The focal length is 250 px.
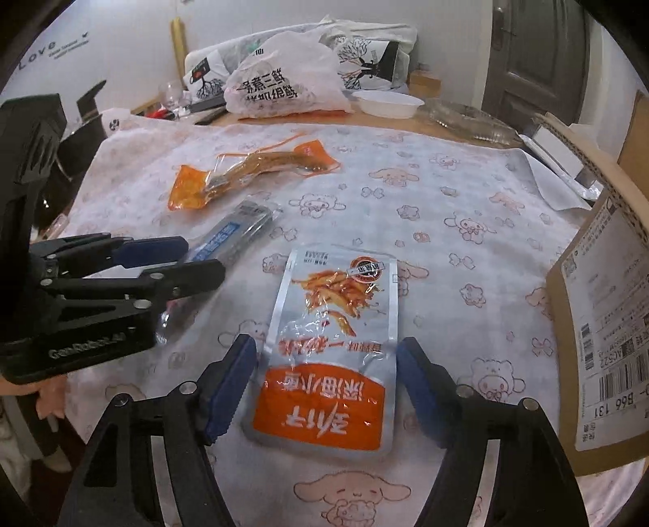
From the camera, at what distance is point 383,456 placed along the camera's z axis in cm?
9.2

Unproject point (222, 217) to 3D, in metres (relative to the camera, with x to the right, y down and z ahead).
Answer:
(-0.089, -0.052, 0.205)

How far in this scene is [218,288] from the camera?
156 mm

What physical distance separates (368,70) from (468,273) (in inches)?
57.36

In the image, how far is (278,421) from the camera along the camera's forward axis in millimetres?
101

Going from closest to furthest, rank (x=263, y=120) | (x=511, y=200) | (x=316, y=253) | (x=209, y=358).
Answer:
1. (x=209, y=358)
2. (x=316, y=253)
3. (x=511, y=200)
4. (x=263, y=120)

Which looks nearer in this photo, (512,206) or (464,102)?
(512,206)

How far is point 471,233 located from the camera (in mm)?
182

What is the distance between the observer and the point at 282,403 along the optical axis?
10.6cm

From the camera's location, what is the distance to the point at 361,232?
184mm

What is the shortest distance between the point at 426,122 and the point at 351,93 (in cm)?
16.9

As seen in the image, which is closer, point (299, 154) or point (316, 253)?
point (316, 253)

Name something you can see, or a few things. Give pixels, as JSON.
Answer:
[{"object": "open cardboard box", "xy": [600, 324]}]

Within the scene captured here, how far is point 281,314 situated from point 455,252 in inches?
5.19

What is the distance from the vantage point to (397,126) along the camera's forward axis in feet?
1.170

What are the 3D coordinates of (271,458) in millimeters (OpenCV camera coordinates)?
(-24, 85, 93)

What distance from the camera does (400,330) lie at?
0.436 feet

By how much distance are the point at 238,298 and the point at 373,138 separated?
0.960 ft
